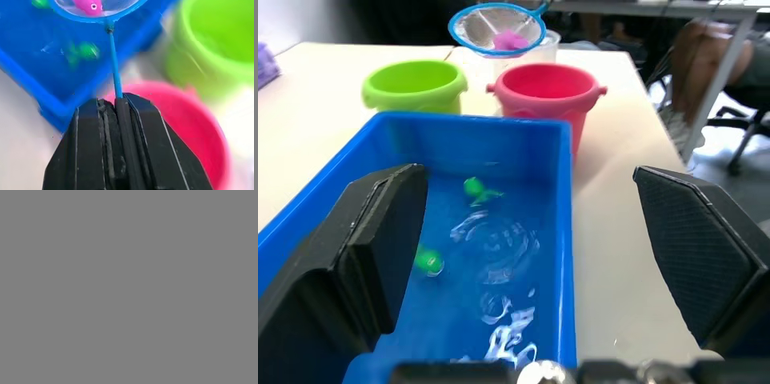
Input: Depth reading at the surface at (229,89), in cm? Round it. Digits only.
Output: 28
Input: I wonder if the surface at (140,157) is further away from the camera than the surface at (59,78).
Output: no
Input: Need depth of the surface at (203,55) from the camera. (Unit: cm) Round it. Digits only.
Output: 24
Input: Find the distance between the surface at (116,154) and the camera. (Unit: cm) Round it. Digits only.
Output: 6
Input: what's the real distance the surface at (146,123) to the surface at (229,89)
(Unit: cm) Round it. Digits only.
Output: 23
Input: Compare the surface at (146,123) with the surface at (186,78): which one is closer to the camera?
Output: surface at (146,123)
Input: Measure how far the surface at (186,78) and the surface at (116,154) are from each other. (Unit: cm) Round it. Digits only.
Output: 23
